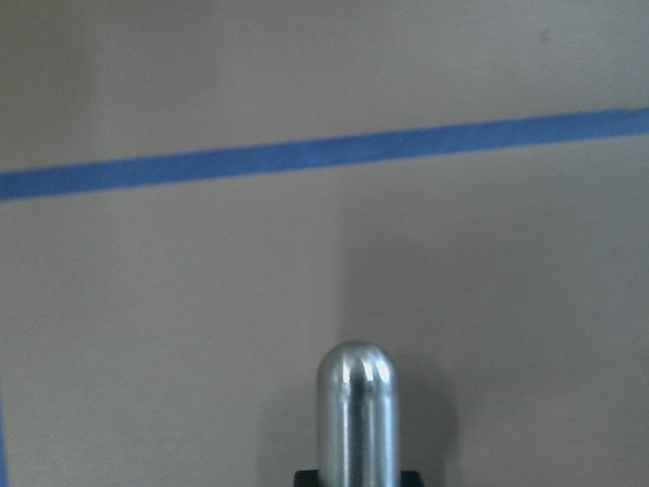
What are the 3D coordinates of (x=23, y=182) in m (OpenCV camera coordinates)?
(-0.104, -0.022, 0.163)

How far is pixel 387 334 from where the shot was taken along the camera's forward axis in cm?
16.6

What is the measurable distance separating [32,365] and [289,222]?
102mm

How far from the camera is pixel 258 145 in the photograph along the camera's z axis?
164mm

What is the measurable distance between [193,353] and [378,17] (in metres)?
0.134

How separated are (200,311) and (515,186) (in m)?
0.119

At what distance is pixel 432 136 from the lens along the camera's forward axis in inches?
6.53

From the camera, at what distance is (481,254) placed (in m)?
0.167

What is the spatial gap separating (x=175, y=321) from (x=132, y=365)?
0.071ft

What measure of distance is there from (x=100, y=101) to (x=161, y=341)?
0.281 ft

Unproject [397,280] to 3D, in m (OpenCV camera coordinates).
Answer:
(0.025, 0.012, 0.166)

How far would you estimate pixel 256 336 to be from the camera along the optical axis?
16.5cm

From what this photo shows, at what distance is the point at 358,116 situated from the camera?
16.5 centimetres

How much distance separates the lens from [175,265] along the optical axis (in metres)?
0.164

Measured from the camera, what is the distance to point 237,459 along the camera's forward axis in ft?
0.541

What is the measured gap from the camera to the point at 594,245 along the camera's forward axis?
0.551ft

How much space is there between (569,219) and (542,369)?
54mm

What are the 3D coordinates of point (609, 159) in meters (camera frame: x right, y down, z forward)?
(0.101, -0.031, 0.167)
